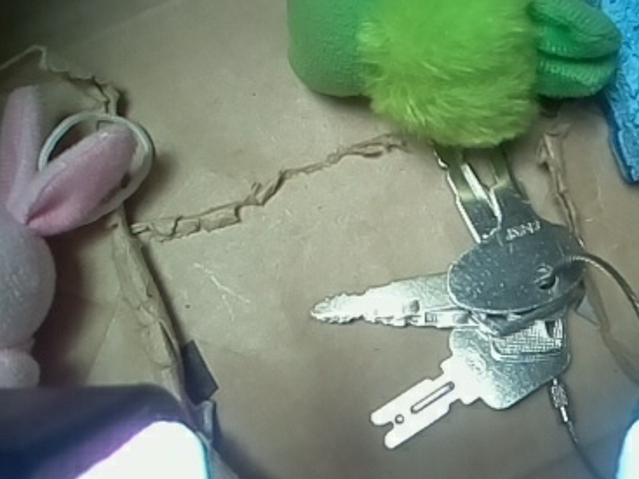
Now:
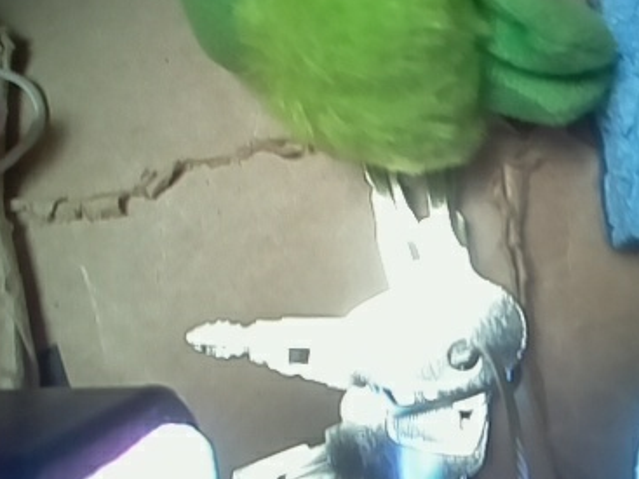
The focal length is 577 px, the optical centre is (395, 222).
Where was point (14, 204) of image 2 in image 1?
[136, 227]
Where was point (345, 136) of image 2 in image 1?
[449, 119]
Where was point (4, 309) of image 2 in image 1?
[148, 313]
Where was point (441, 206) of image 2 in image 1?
[503, 173]
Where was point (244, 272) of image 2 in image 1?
[350, 251]
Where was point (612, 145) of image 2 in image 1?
[621, 108]
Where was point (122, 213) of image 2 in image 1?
[237, 220]
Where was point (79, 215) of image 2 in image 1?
[197, 227]
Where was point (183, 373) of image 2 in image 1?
[311, 343]
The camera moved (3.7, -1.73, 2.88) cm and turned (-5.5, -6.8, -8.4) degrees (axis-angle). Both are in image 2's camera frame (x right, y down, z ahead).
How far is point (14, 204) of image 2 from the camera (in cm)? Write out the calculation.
Match in image 1: (136, 227)
Lens distortion: too large to triangulate
Estimated depth ≈ 12.3 cm
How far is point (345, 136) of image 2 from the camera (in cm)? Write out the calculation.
Match in image 1: (449, 119)
Lens distortion: small
Corrected for the turn = (449, 119) rotated by (5.5, 6.8, 8.4) degrees = (540, 73)
Disparity in x = 540 - 345 = 195 px
Pixels from centre = 540 - 395 = 145 px
Depth = (focal length × move right - pixels from centre × move ahead) / disparity = (577 × 3.7 - 145 × 2.88) / 195 = (2134.9 - 417.6) / 195 = 1717.3 / 195 = 8.8 cm
